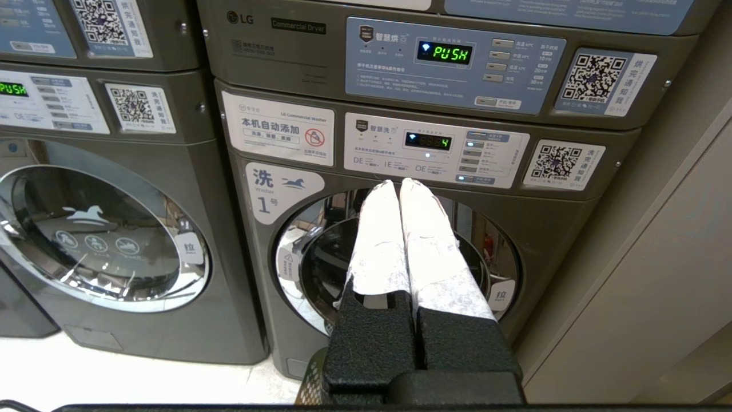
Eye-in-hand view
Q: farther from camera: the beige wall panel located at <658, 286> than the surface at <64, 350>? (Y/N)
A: N
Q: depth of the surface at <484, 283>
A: 79.4cm
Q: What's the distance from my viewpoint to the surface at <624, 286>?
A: 72.7cm
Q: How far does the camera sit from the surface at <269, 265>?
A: 85.3cm
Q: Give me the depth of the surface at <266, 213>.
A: 74.2cm
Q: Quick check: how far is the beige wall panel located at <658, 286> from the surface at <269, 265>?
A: 78.9cm
